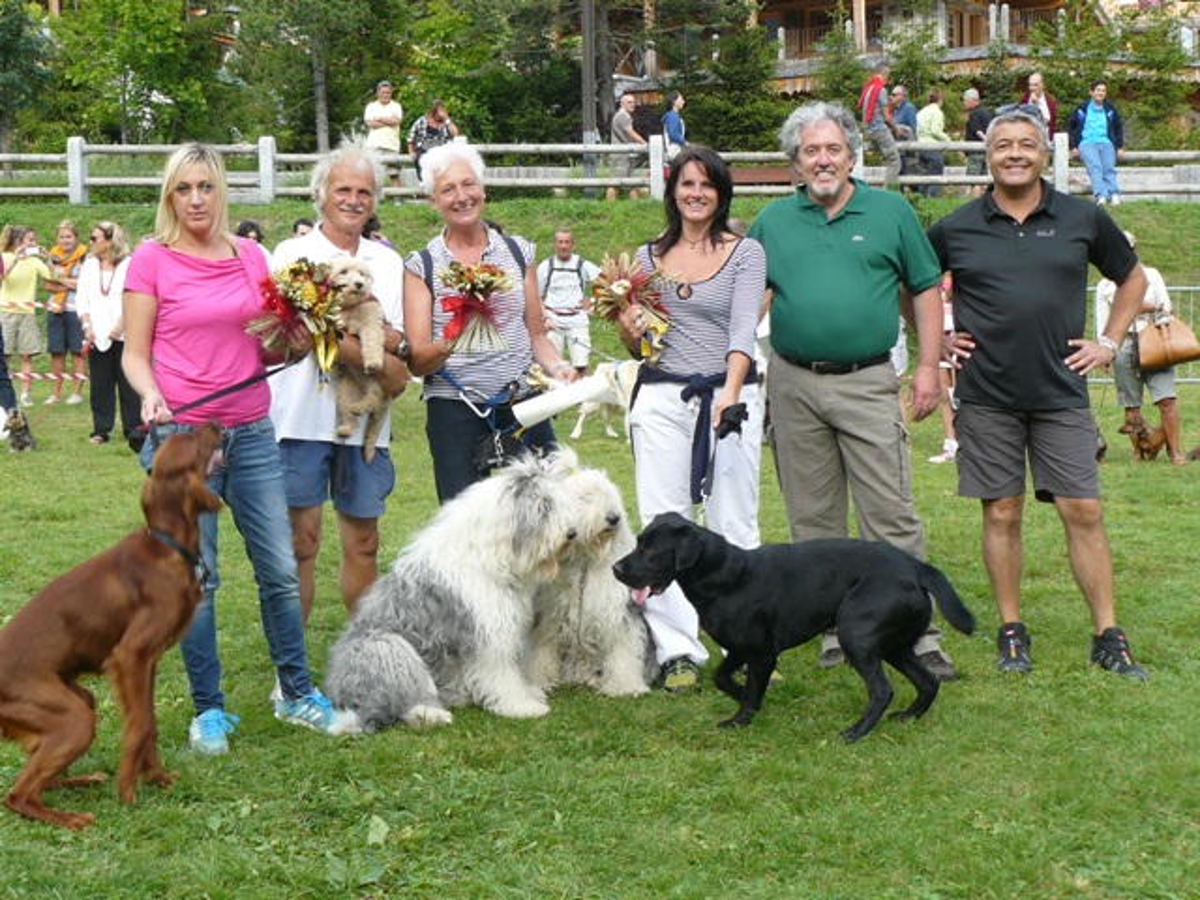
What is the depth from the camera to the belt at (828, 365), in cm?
655.3
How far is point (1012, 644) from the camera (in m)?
6.631
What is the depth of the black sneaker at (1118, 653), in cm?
645.0
